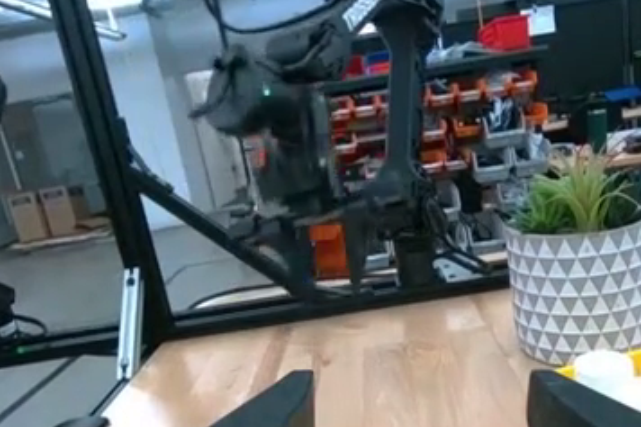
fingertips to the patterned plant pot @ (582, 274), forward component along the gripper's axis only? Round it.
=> Around 38 cm to go.
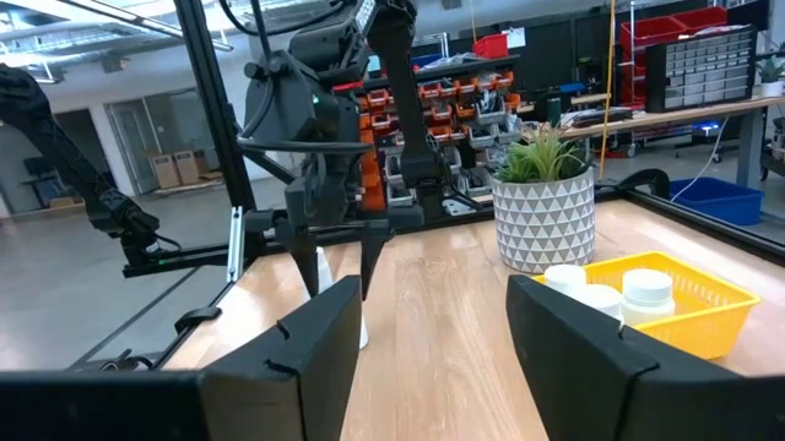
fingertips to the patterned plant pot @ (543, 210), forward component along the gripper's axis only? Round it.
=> Around 38 cm to go.
